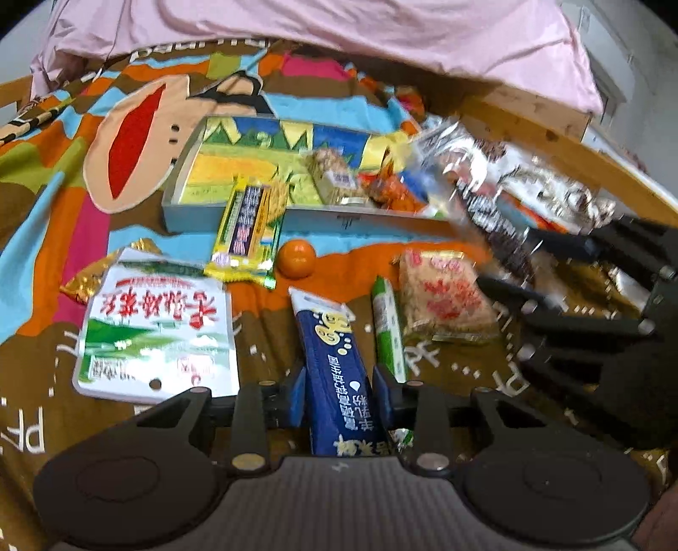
### Which one is closer up, the blue sachet located at column 335, row 360 or the bright cartoon bedspread located at column 140, row 140?
The blue sachet

### What depth does the camera see the shallow box located at column 204, row 212 at (inches)?
10.5 inches

### Quick one: how much further out is the surface at column 121, row 196 than the surface at column 405, row 354 (inches)?
2.1 inches

### What's the straight distance from the surface at column 576, row 148 over to the shallow box located at column 204, row 212 (inches)?
24.4 inches

### What's the depth of the surface at column 497, row 363 in this frame (inches)?
8.4 inches

### For this image, is the surface at column 207, row 117 less than 30 inches away from the camera?
Yes

